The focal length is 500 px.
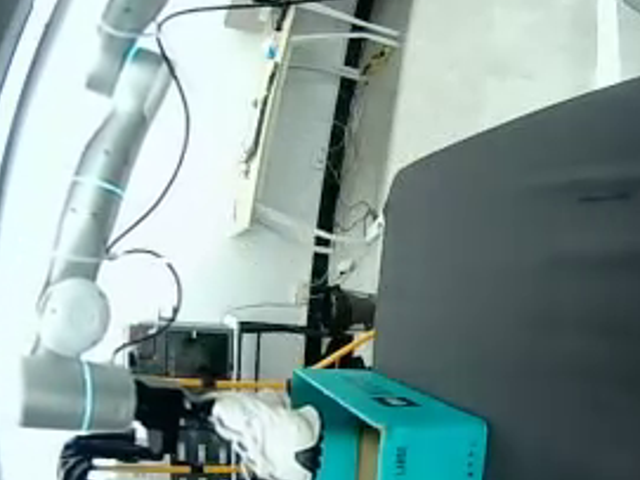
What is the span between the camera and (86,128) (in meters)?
3.15

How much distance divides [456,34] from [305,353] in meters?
2.29

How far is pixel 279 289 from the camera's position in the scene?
11.251 ft

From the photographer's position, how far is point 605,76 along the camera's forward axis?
1361mm

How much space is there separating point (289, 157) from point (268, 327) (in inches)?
48.79

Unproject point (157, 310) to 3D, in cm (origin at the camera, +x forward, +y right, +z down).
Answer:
(314.8, -109.0, 41.7)

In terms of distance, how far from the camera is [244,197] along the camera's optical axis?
3.10 meters

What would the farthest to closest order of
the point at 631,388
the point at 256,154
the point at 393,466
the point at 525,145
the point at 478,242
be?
the point at 256,154, the point at 478,242, the point at 525,145, the point at 393,466, the point at 631,388

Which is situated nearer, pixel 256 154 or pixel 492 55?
pixel 492 55

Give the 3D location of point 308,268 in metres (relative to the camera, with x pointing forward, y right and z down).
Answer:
(3.511, -0.083, 0.195)

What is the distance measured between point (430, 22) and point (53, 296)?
2.69 metres

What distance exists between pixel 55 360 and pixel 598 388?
665 mm

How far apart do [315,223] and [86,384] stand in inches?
121.76

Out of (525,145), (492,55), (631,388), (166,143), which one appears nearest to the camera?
(631,388)

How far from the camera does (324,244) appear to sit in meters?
3.60

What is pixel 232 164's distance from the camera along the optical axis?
11.165 ft

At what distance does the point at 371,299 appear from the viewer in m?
2.72

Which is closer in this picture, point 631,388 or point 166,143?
point 631,388

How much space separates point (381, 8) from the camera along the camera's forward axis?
3.56 m

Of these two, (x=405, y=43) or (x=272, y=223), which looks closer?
(x=405, y=43)

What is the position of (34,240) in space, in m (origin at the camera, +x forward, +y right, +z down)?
(2.985, -1.965, -0.093)

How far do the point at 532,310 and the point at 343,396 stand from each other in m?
0.30

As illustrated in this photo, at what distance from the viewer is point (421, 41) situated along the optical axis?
110.23 inches
